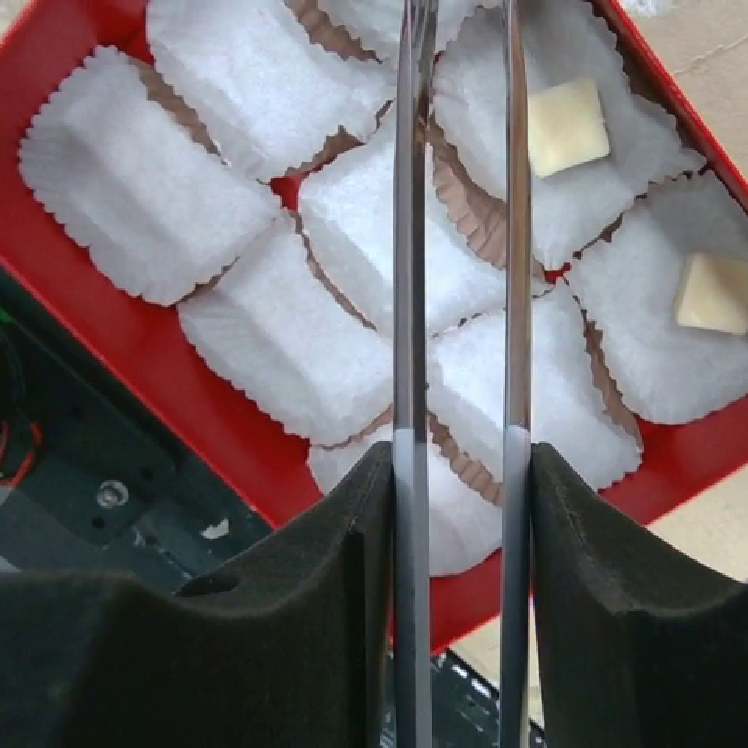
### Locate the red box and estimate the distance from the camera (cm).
column 31, row 239, 23.7 centimeters

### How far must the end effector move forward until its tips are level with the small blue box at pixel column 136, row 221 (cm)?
I can't answer that: there isn't a small blue box in the photo.

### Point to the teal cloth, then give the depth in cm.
I don't see any teal cloth in this image.

